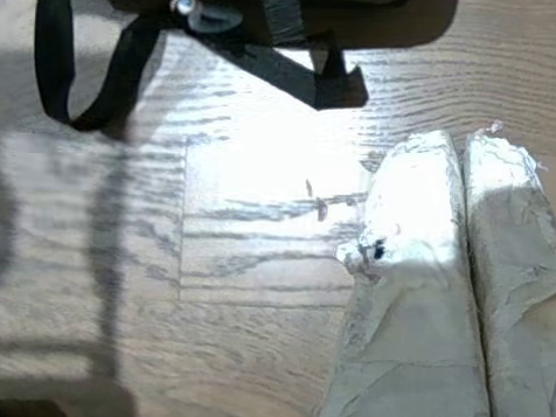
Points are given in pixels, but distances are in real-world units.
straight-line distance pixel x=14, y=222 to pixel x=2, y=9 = 170 mm
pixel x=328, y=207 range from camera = 588 mm
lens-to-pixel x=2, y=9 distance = 634 mm
